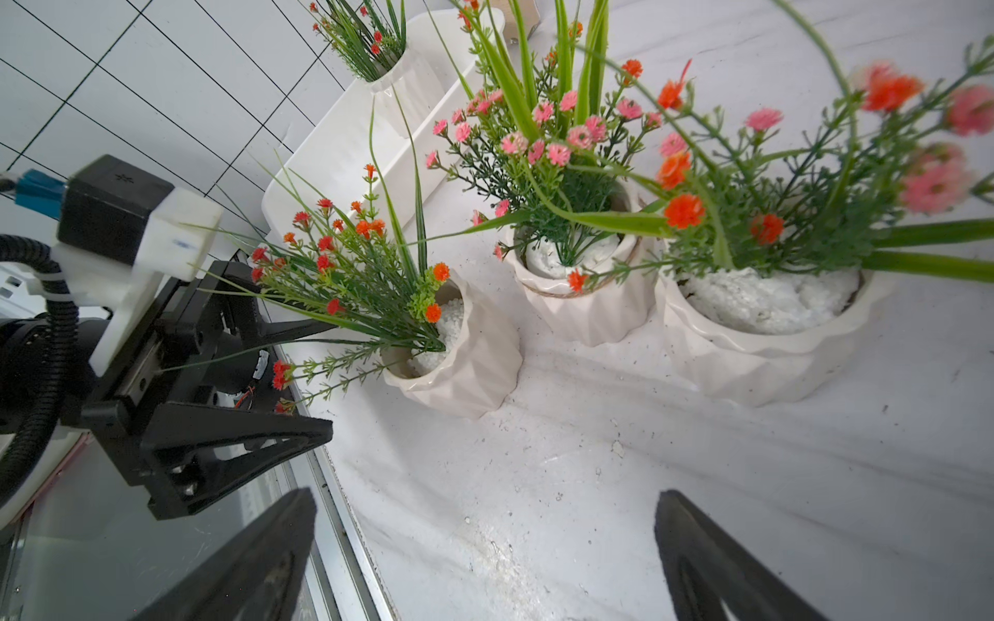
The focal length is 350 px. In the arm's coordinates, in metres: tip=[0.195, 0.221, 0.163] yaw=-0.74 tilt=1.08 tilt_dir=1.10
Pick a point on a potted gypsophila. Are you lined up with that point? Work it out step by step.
Potted gypsophila: pixel (540, 126)
Where the gripper would land if lowered vertically: (593, 527)
Offset right in the picture ≈ 0.028 m, after correcting for the viewing angle (in raw pixels, the point is left of the landing spot)
Offset up in the picture ≈ 0.146 m
Picture right, in the arm's axes = (cos(yaw), sin(yaw)) = (cos(-0.74), sin(-0.74)) = (0.738, -0.674)
Picture up, in the arm's axes = (-sin(yaw), cos(yaw)) = (0.674, 0.738)
Move = offset right × picture right + offset up × picture up = 0.028 × (0.738, -0.674) + 0.146 × (0.674, 0.738) = (0.119, 0.089) m
Goal = tip + move = (0.195, 0.221) + (0.119, 0.089) = (0.314, 0.310) m
Length of the move = √(0.119² + 0.089²) = 0.149 m
Lined up (within 0.02 m)? 0.149 ≥ 0.02, so no
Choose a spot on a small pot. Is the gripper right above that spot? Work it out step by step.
Small pot: pixel (467, 386)
Where the gripper would land if lowered vertically: (593, 527)
Offset right in the picture ≈ -0.061 m
Offset up in the picture ≈ 0.076 m
Picture right, in the arm's axes = (cos(yaw), sin(yaw)) = (cos(-0.74), sin(-0.74)) = (0.738, -0.674)
Picture up, in the arm's axes = (-sin(yaw), cos(yaw)) = (0.674, 0.738)
Move = offset right × picture right + offset up × picture up = -0.061 × (0.738, -0.674) + 0.076 × (0.674, 0.738) = (0.006, 0.097) m
Goal = tip + move = (0.195, 0.221) + (0.006, 0.097) = (0.201, 0.318) m
Length of the move = √(0.006² + 0.097²) = 0.097 m
Lined up (within 0.02 m)? 0.097 ≥ 0.02, so no
